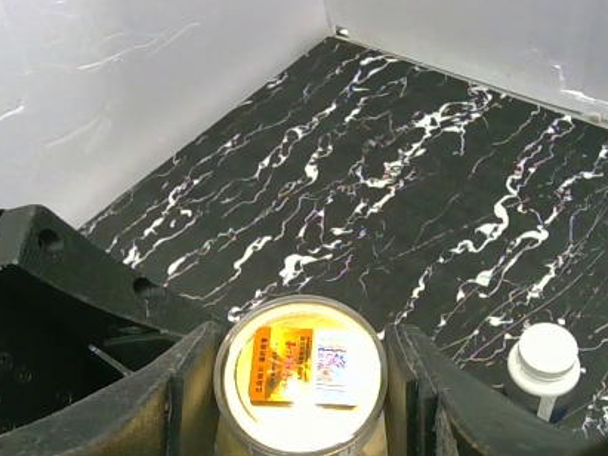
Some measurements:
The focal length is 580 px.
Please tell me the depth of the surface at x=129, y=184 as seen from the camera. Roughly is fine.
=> Approx. 29 inches.
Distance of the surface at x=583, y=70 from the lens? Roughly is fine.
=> Approx. 26 inches.
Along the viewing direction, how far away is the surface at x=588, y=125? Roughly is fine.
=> Approx. 25 inches.
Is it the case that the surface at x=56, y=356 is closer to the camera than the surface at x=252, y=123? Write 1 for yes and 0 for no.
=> 1
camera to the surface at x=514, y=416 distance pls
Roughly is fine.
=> Approx. 3 inches.
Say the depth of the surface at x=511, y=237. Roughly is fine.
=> Approx. 22 inches.
